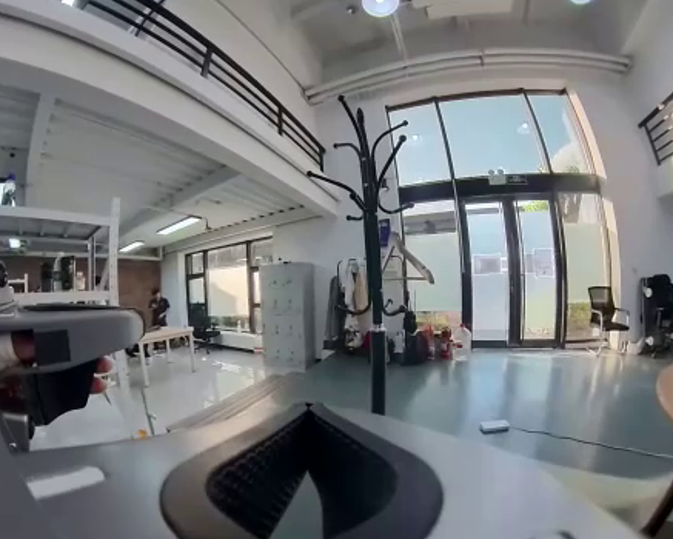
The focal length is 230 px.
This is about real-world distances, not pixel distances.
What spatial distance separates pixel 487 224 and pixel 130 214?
5.772 metres

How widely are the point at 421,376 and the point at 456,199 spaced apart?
2.659 metres

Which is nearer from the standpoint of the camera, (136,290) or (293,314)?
(293,314)

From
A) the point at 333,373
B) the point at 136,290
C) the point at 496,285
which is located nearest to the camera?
the point at 333,373

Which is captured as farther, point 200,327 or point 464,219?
point 200,327

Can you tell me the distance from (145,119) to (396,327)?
359.2 centimetres

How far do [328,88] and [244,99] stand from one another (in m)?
2.116

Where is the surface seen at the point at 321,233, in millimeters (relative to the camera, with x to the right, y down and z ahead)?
(-257, -618, 3945)

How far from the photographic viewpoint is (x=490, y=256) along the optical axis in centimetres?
327.8

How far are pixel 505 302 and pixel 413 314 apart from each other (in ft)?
4.914

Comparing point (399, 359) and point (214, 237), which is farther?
point (214, 237)

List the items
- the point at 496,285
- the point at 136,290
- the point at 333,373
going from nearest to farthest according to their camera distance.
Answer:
1. the point at 333,373
2. the point at 496,285
3. the point at 136,290

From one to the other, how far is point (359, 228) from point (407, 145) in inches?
66.93

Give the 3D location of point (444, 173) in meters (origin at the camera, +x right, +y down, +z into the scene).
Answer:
(1.733, -1.554, 3.514)

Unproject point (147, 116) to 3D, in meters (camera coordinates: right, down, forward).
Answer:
(-1.238, -1.075, 1.142)

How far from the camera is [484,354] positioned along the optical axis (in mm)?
3008

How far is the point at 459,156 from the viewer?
342.2cm

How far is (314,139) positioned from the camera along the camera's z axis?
371.1 centimetres

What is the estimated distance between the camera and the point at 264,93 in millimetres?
2455

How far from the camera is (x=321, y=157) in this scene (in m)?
3.965

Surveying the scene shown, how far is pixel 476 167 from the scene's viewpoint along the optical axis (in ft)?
10.890

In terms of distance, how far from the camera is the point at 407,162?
3.738 metres

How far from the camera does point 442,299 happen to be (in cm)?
344.0
